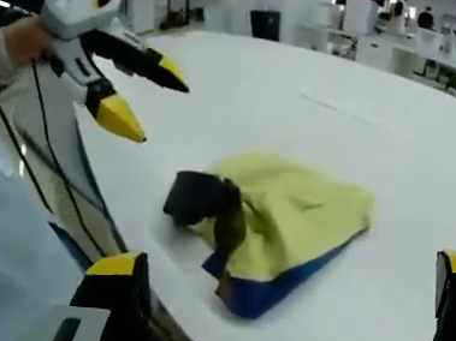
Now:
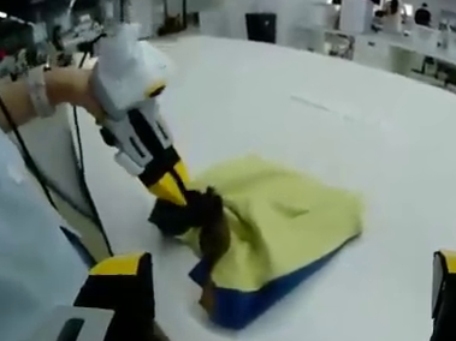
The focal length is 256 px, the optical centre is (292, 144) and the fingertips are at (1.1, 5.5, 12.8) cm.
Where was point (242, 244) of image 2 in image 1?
[256, 236]
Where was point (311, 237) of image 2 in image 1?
[322, 230]
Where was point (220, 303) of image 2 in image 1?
[236, 293]
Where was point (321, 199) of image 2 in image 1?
[333, 194]
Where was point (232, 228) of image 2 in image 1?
[247, 220]
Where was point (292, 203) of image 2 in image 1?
[306, 197]
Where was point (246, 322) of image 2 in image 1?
[260, 312]
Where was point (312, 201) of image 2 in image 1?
[324, 195]
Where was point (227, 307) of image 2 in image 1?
[242, 296]
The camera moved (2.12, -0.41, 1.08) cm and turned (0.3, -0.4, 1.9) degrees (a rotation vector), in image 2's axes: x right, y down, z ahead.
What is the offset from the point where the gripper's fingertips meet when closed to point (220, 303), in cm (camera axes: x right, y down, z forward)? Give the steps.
Match in image 1: (236, 293)
Lens distortion: too large to triangulate
Estimated depth ≈ 21.2 cm
Right of the camera ≈ -7.2 cm
Down from the camera ≈ 15.8 cm
From the fingertips = (right, down, depth) - fingertips = (-7.2, 15.8, 21.2) - (1.1, 5.5, 12.8) = (-8.3, 10.3, 8.4) cm
Between the fingers? no
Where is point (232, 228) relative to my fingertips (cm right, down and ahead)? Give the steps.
Match in image 1: (247, 220)
Lens distortion: too large to triangulate
Estimated depth ≈ 29.6 cm
Right of the camera ≈ -7.4 cm
Down from the camera ≈ 10.3 cm
From the fingertips = (right, down, depth) - fingertips = (-7.4, 10.3, 29.6) - (1.1, 5.5, 12.8) = (-8.5, 4.8, 16.8) cm
Between the fingers? no
